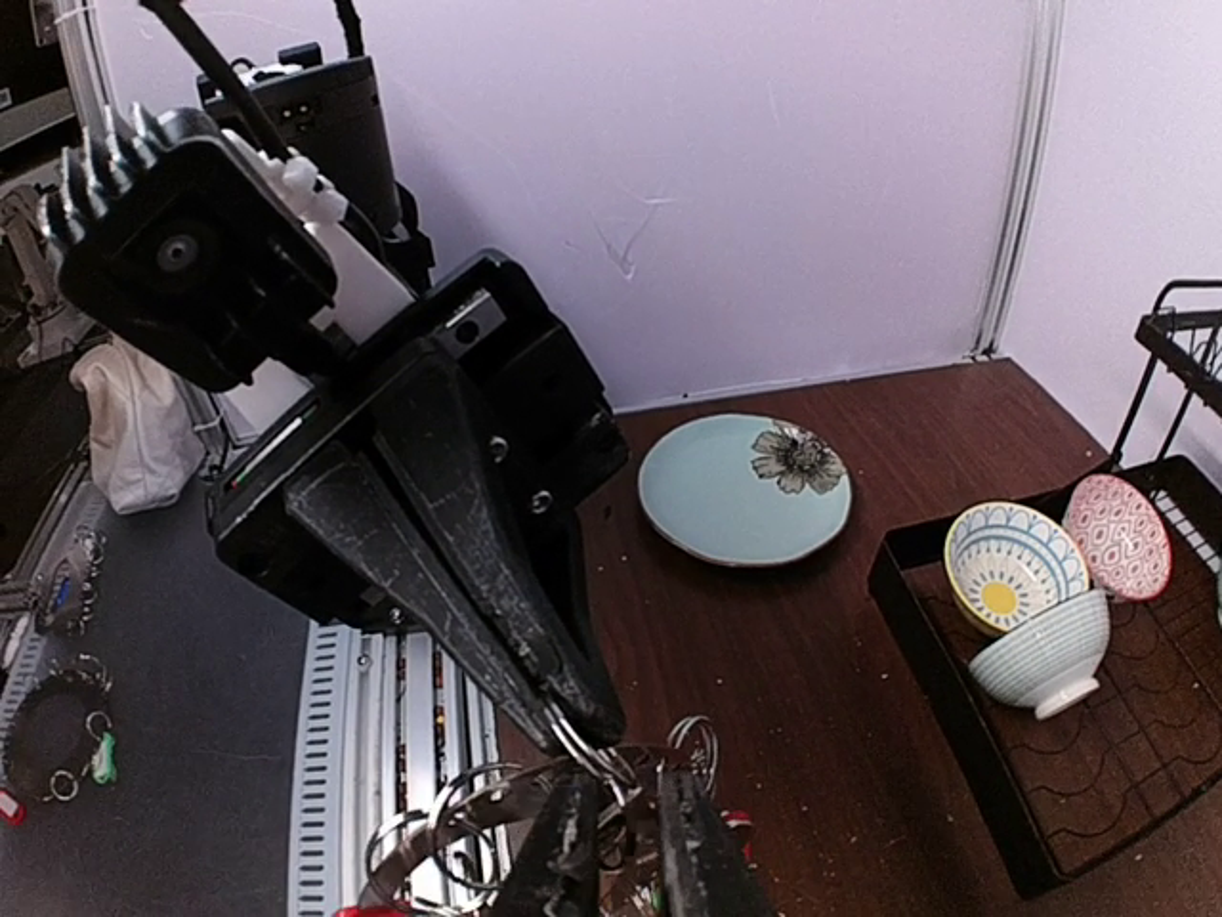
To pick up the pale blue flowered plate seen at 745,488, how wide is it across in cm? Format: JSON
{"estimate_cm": 19.4}
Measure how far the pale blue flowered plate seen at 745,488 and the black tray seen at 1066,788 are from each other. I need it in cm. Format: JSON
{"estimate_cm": 37.9}
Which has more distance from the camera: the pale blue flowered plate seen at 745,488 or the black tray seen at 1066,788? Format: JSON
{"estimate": "pale blue flowered plate"}
